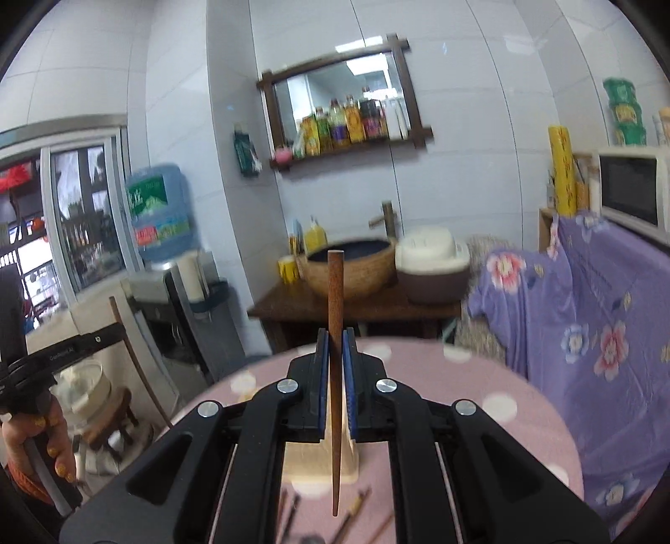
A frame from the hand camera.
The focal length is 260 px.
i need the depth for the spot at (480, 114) 33.0 in
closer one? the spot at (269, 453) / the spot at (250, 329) the spot at (269, 453)
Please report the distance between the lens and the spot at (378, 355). 23.0 in
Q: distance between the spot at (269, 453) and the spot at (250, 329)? 44.8 in
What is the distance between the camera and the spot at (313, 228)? 47.4 in
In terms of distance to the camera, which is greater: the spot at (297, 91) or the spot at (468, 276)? the spot at (297, 91)
